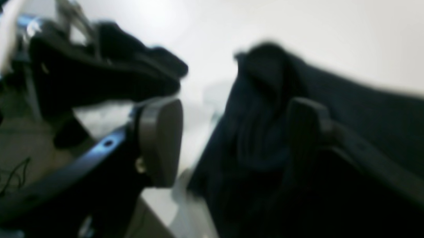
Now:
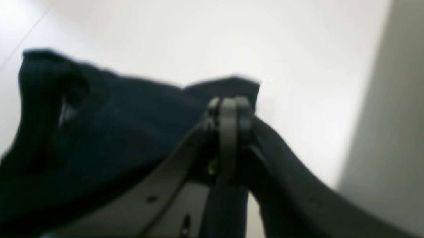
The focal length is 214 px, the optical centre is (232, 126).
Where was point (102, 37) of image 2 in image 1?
[268, 23]
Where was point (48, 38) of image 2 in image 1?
[220, 16]
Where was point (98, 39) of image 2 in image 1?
[265, 25]
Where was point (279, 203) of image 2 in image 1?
on the gripper
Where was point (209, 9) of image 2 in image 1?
[383, 10]
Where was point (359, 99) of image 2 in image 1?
out of view
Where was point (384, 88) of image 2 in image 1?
out of view
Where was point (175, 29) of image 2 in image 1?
[342, 25]
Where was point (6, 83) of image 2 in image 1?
[182, 50]
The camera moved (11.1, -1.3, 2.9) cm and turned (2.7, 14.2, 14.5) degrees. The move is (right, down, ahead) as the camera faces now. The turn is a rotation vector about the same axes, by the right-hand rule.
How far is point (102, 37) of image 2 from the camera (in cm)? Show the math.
Match in image 1: (268, 23)
Lens distortion: small
Corrected for the turn = (268, 23) rotated by (-2.7, -14.2, -14.5) degrees = (190, 36)
Disparity in x = 190 - 102 = 88 px
Pixels from centre = 190 - 232 = -42 px
Depth = (focal length * move right - pixels from centre * move ahead) / disparity = (214 * 11.1 - (-42) * 2.9) / 88 = (2375.4 - (-121.8)) / 88 = 2497.2 / 88 = 28.4 cm
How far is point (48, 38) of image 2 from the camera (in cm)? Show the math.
Match in image 1: (220, 16)
Lens distortion: small
Corrected for the turn = (220, 16) rotated by (-2.7, -14.2, -14.5) degrees = (139, 36)
Disparity in x = 139 - 48 = 91 px
Pixels from centre = 139 - 232 = -93 px
Depth = (focal length * move right - pixels from centre * move ahead) / disparity = (214 * 11.1 - (-93) * 2.9) / 91 = (2375.4 - (-269.7)) / 91 = 2645.1 / 91 = 29.1 cm
